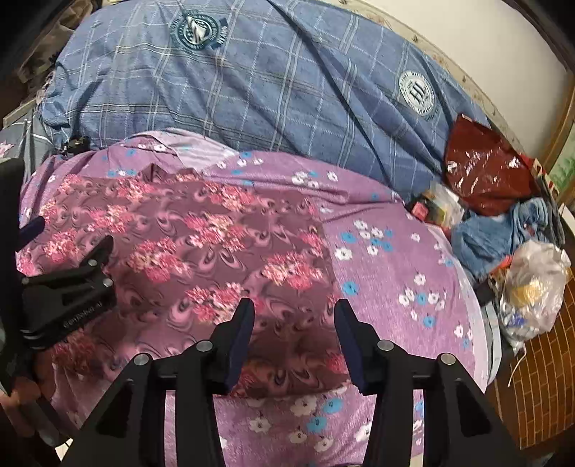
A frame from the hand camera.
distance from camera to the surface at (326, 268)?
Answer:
About 27.0 cm.
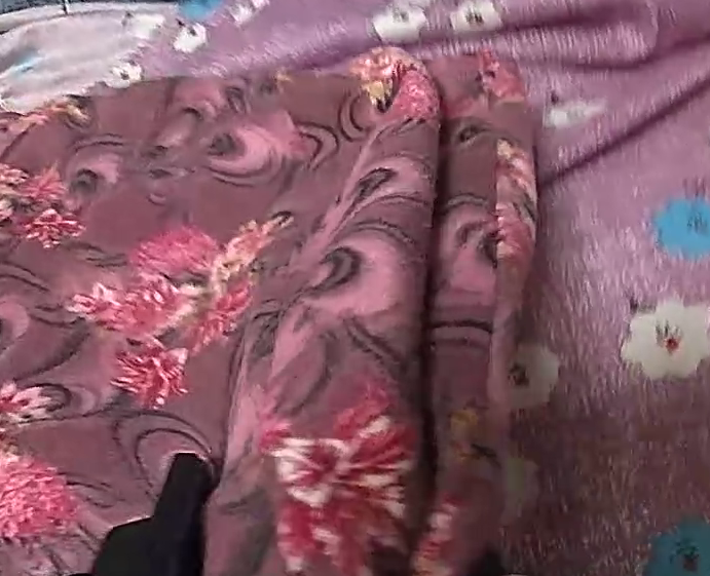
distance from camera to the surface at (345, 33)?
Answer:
About 23.5 cm.
